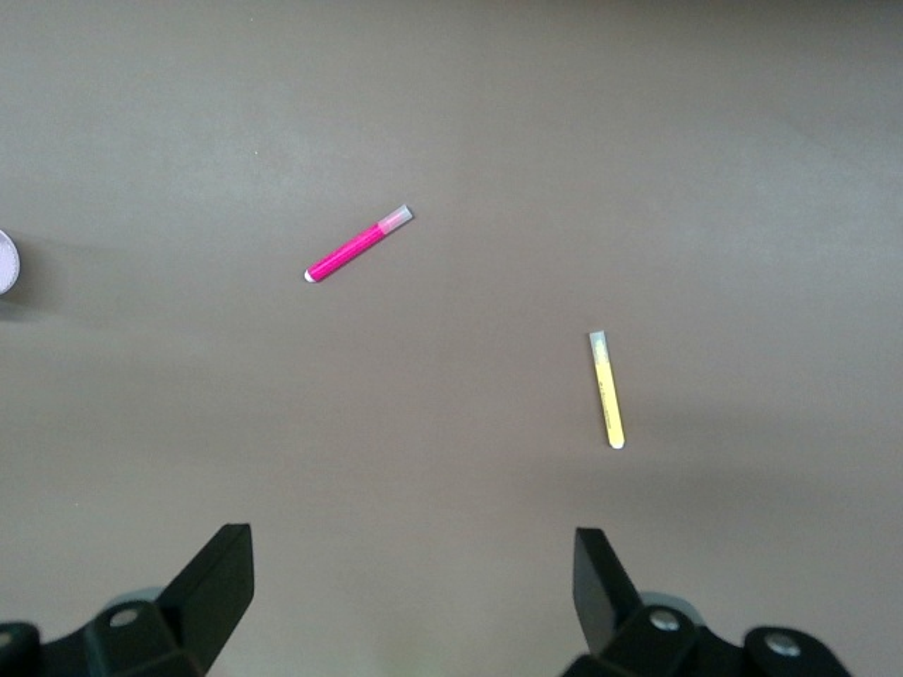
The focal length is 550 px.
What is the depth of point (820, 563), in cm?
62.3
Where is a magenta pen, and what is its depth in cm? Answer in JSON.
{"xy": [359, 246], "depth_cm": 59.1}
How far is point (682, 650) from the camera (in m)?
0.096
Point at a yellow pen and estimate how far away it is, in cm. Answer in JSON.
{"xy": [608, 389], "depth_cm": 60.1}
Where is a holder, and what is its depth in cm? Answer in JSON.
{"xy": [6, 264], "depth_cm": 59.9}
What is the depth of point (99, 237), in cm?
60.6
